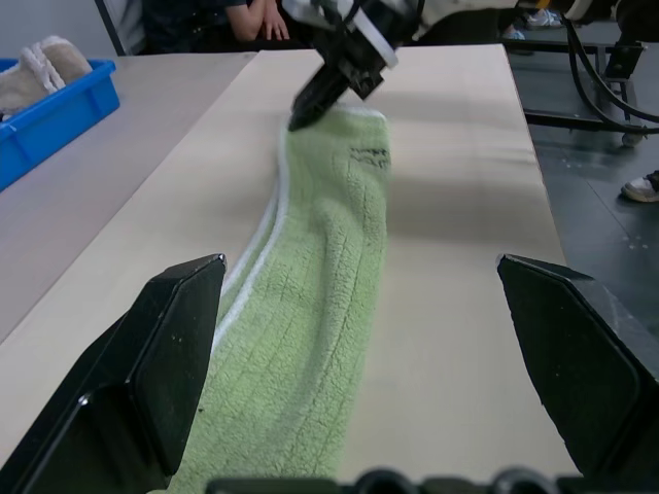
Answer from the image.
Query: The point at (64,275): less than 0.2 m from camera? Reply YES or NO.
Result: NO
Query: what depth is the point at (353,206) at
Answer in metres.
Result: Its depth is about 0.352 m.
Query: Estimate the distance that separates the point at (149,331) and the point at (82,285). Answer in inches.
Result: 12.2 in
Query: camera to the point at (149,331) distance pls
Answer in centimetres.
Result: It's about 6.5 cm away.
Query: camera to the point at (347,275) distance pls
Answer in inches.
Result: 11.6 in.
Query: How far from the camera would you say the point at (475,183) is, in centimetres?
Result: Close to 37.2 cm.
